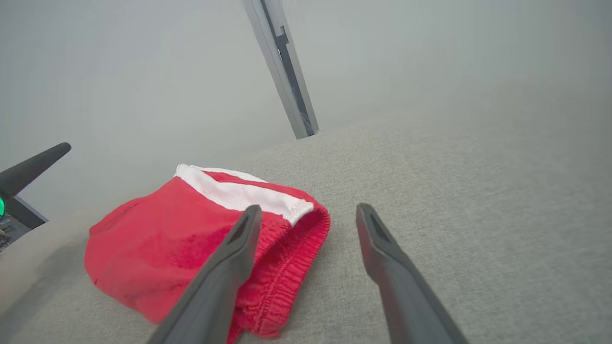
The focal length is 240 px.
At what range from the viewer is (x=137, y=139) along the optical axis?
26.01 inches

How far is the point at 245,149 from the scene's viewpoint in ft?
2.26

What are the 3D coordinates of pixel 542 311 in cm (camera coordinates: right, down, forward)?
(12.0, 6.1, 11.3)

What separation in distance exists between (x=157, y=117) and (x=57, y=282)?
49.3 cm

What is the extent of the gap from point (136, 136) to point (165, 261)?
25.00 inches

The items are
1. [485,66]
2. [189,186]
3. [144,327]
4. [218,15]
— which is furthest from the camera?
[485,66]

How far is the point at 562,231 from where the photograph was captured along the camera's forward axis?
0.14 m

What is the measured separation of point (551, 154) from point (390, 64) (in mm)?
465

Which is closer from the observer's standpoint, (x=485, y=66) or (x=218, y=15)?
(x=218, y=15)

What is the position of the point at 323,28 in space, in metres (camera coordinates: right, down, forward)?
(0.041, -0.364, 0.520)

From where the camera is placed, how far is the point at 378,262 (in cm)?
7.6

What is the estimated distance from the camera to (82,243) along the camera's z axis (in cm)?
30.7

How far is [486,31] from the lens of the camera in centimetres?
51.4

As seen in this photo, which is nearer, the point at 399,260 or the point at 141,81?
the point at 399,260

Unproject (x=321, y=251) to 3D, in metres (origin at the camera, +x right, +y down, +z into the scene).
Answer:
(0.012, 0.045, 0.177)

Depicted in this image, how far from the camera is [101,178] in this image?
0.73 m

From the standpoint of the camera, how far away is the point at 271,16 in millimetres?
508

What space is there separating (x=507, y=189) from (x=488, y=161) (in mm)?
39

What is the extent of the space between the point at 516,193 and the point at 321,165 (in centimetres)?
17.5

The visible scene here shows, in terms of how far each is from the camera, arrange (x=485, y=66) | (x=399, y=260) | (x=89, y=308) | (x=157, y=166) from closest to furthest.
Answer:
(x=399, y=260)
(x=89, y=308)
(x=485, y=66)
(x=157, y=166)

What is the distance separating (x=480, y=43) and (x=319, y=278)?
0.68 meters

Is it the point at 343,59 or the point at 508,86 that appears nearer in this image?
the point at 508,86

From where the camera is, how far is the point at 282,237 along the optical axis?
0.16 metres
